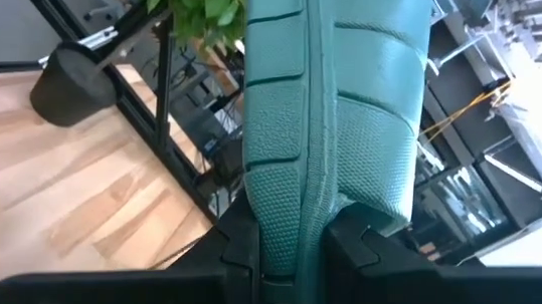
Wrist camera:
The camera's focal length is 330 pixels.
Question: Please report the distance between the lens and the surface at column 147, row 114. Measure in inches. Tell me briefly.
Answer: Looks like 28.7 in.

Question: Camera distance of the surface at column 295, row 216, in inches? Tell me briefly.
Answer: 3.4 in.

Question: Distance, the surface at column 76, row 124 to the surface at column 29, row 124, in inches? Tell me briefly.
Answer: Somewhere around 3.4 in.

Question: Estimate the distance from the camera to the surface at column 445, row 32. Measure in inches. Tell me briefly.
Answer: Its depth is about 163.5 in.

Question: Which object has the greater depth, the surface at column 76, row 124 or the surface at column 29, row 124? Tell me briefly.
Answer: Farther: the surface at column 76, row 124

